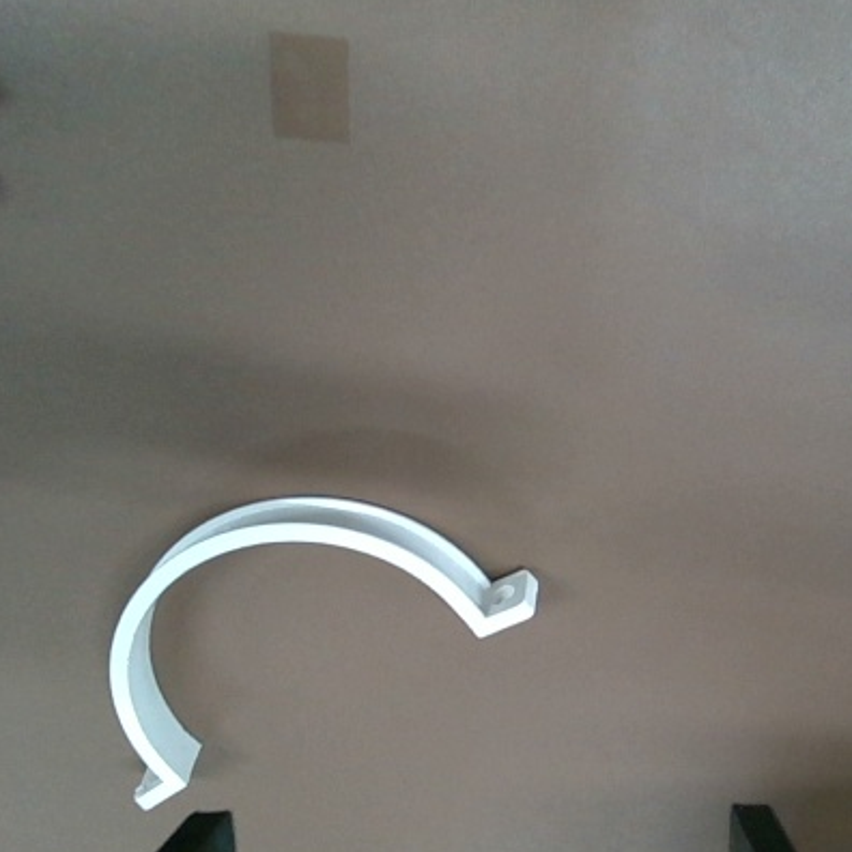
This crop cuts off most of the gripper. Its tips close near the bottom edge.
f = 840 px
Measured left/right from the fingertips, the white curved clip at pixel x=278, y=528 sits 3.4 in left.
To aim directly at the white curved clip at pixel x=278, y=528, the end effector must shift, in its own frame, up.
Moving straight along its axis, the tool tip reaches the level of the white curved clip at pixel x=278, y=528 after 5.7 in.
